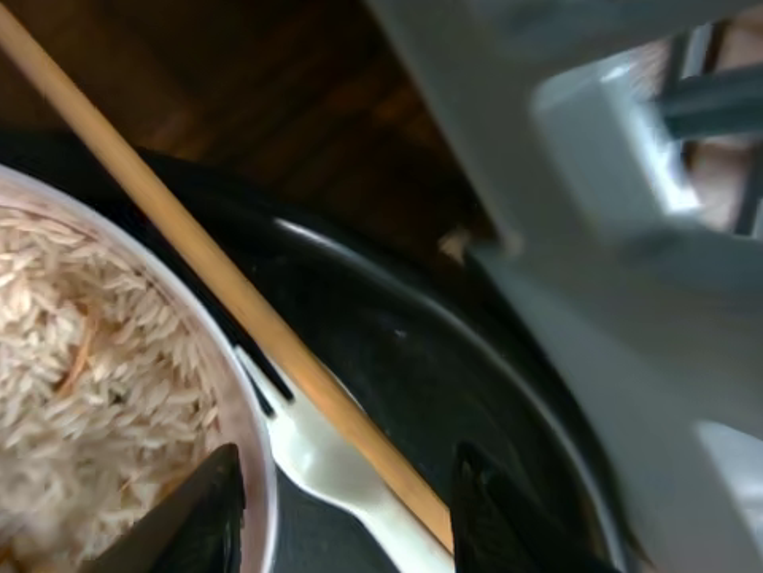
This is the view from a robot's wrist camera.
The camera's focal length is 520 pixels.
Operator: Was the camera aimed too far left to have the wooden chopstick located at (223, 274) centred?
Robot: no
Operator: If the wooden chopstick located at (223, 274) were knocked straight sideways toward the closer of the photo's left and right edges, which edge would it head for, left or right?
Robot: left
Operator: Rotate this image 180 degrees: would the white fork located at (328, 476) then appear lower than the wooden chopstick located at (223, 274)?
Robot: no
